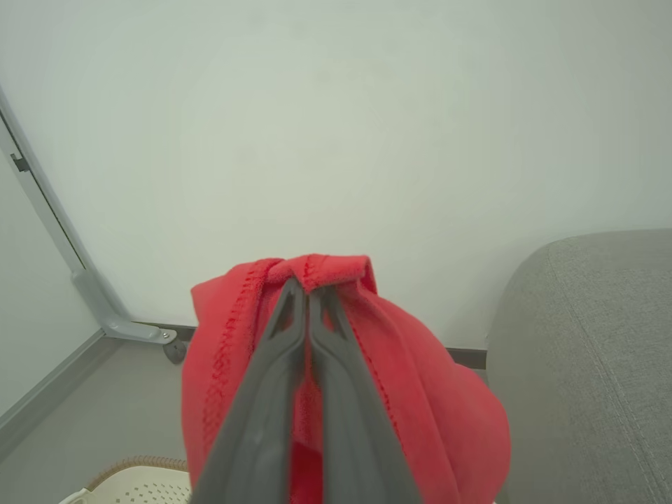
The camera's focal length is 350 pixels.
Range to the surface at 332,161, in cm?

53.9

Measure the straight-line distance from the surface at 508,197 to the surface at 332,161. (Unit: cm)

26.0

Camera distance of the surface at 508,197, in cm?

50.1

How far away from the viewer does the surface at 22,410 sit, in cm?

63.8

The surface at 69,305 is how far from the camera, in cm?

75.5

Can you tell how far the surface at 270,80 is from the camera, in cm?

50.3

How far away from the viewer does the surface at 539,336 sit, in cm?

35.8

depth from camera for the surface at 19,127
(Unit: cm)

65.6

